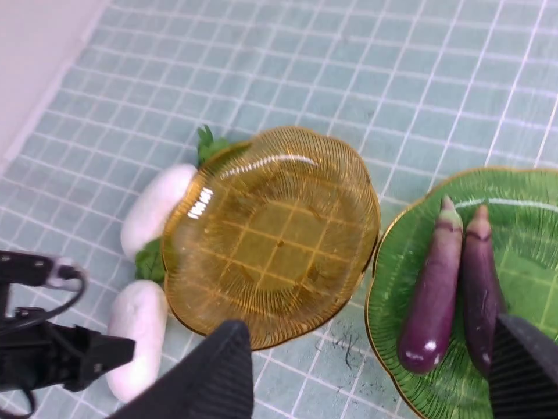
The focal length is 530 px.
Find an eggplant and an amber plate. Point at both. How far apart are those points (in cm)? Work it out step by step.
Eggplant: pixel (426, 326), depth ≈ 45.7 cm
Amber plate: pixel (272, 227), depth ≈ 59.9 cm
Gap across the image ≈ 17.7 cm
Depth gap = 59.9 − 45.7 = 14.2 cm
Straight-line distance = √(gap across the image² + depth gap²) = √(17.7² + 14.2²) = 22.7 cm
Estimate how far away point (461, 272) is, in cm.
48.6
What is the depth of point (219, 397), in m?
0.096
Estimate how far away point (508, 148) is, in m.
0.553
